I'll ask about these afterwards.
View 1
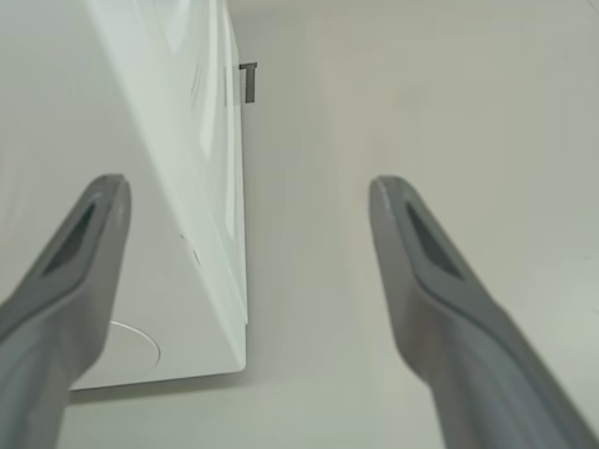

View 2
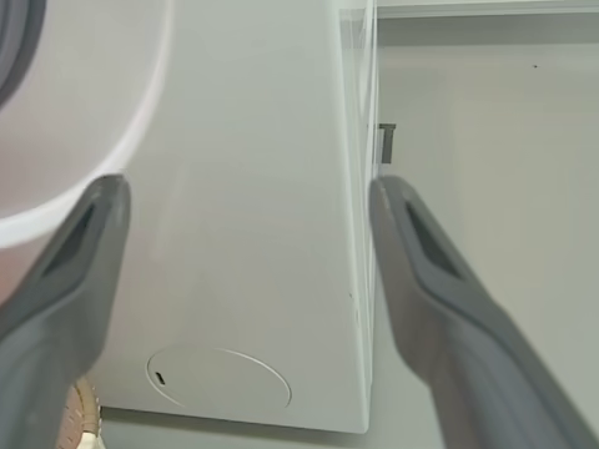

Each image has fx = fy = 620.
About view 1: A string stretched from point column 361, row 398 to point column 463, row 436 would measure 394 millimeters.
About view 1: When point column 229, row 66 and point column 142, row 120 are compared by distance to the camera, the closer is point column 142, row 120.
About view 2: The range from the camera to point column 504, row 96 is 806 millimeters.
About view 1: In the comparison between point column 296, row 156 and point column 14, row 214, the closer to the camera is point column 14, row 214.
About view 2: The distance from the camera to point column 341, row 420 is 454 millimeters.
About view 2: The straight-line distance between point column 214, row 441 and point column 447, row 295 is 452 millimeters.
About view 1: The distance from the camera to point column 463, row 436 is 75 millimeters.
